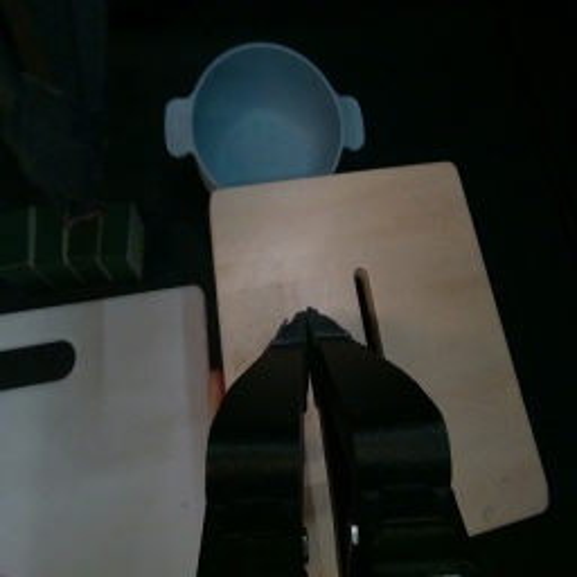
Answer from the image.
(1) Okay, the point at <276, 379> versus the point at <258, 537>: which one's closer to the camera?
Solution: the point at <258, 537>
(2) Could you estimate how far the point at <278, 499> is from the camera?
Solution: 7 cm
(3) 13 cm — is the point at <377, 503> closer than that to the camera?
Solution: yes
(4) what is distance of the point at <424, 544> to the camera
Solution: 7 cm
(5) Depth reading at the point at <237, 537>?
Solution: 7 cm
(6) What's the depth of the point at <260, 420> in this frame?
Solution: 8 cm
